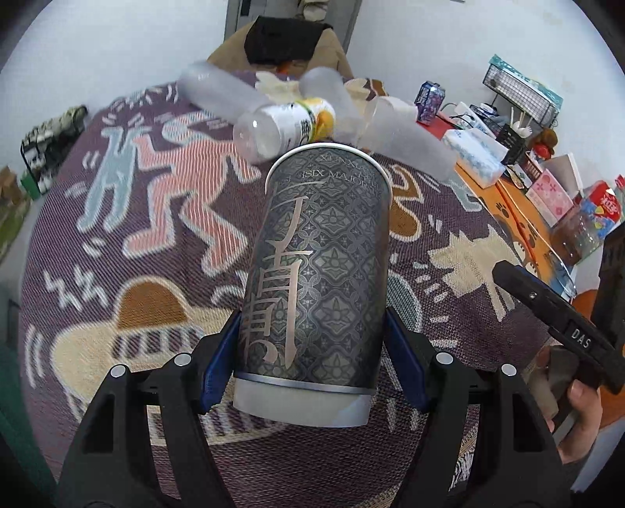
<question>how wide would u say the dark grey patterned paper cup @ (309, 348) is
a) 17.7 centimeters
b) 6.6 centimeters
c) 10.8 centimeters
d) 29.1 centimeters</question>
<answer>b)</answer>
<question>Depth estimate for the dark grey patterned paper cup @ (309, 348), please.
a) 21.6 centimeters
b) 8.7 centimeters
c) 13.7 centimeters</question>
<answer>b)</answer>
